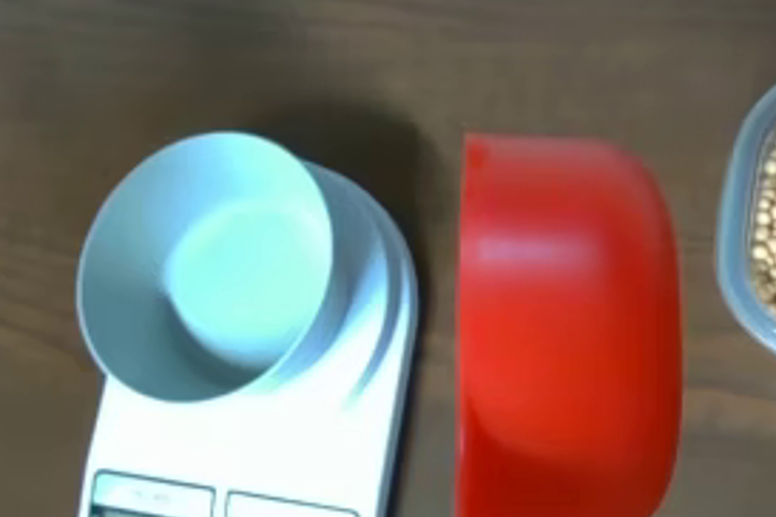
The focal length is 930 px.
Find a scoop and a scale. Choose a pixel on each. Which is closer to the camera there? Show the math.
Scoop: pixel (564, 274), depth ≈ 10.0 cm
Scale: pixel (237, 478), depth ≈ 42.5 cm
Compare the depths: 10.0 < 42.5
Closer to the camera: scoop
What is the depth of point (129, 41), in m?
0.53
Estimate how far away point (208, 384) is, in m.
0.41
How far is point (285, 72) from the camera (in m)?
0.50
